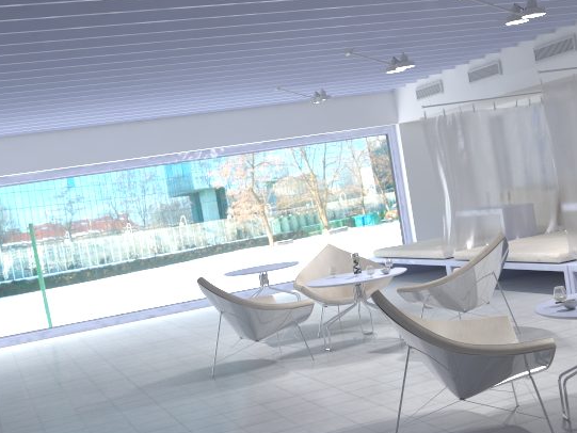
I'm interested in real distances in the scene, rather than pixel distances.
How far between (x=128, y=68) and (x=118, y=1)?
7.09 ft

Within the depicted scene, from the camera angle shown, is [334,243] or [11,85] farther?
[334,243]

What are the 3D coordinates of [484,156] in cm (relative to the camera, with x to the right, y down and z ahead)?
(215, -66, 1026)

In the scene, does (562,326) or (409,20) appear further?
(409,20)

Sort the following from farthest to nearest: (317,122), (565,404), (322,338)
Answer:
1. (317,122)
2. (322,338)
3. (565,404)

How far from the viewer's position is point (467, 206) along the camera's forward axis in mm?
10174

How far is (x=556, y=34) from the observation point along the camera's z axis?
9.31 metres

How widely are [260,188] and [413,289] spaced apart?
24.8 feet

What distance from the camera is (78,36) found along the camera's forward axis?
6.15 meters

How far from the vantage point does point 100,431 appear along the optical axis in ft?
19.5

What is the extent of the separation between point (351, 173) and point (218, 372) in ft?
25.4

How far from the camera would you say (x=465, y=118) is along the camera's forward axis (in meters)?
10.2

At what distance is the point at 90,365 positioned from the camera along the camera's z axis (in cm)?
885

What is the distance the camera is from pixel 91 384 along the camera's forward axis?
777 cm

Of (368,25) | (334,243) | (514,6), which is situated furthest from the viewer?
(334,243)

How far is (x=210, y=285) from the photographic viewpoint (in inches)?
281

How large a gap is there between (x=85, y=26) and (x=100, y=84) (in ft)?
9.31

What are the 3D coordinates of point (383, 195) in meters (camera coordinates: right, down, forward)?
(1.50, -0.33, 14.86)

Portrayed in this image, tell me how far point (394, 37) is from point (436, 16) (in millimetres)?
1060

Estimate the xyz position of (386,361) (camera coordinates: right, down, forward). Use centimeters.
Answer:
(70, 102, 665)

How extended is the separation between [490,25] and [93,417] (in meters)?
4.72

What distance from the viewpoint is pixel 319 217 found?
14508 mm

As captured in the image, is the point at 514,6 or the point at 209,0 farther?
the point at 514,6
